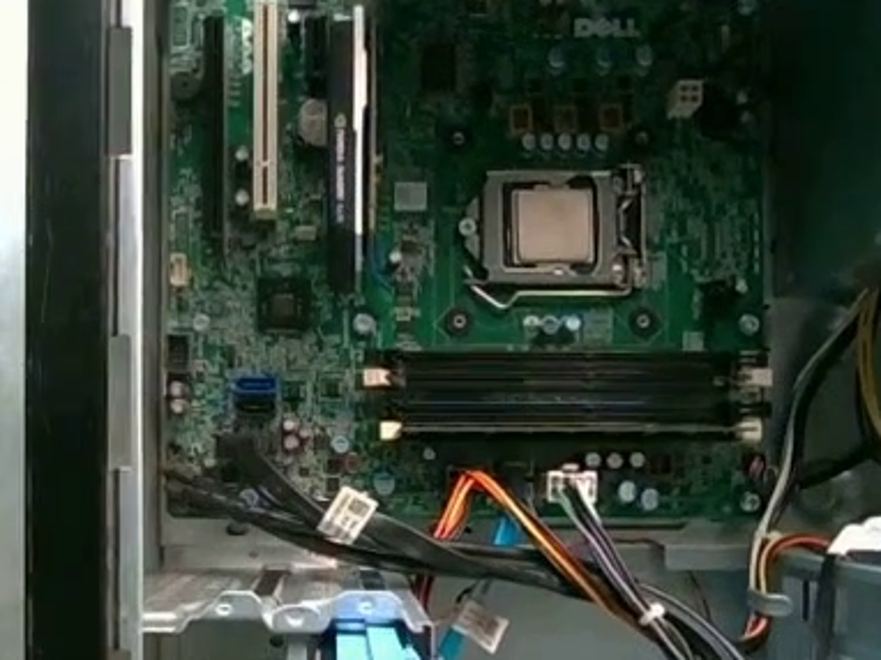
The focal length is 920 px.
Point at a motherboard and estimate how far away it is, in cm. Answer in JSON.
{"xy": [467, 188], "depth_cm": 37.2}
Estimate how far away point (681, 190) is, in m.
0.371
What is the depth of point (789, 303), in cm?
38.1
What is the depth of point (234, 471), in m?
0.359
